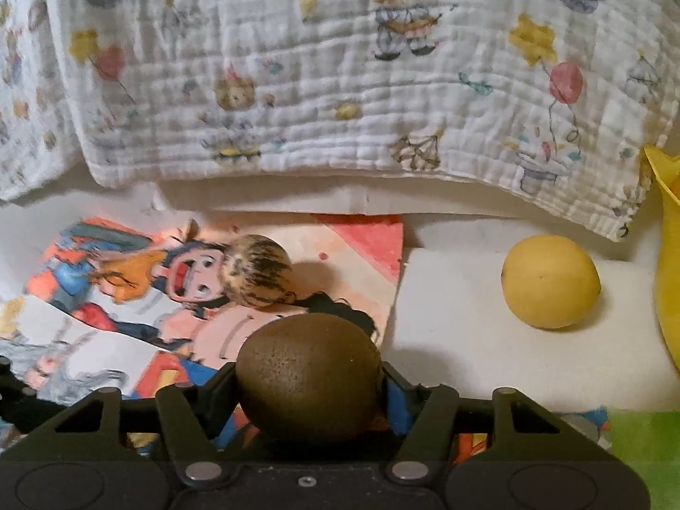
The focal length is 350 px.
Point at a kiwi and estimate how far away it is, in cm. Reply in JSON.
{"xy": [307, 373], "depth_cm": 11.5}
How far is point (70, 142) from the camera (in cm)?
28.2
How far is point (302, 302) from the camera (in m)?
0.243
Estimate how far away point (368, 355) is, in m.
0.124
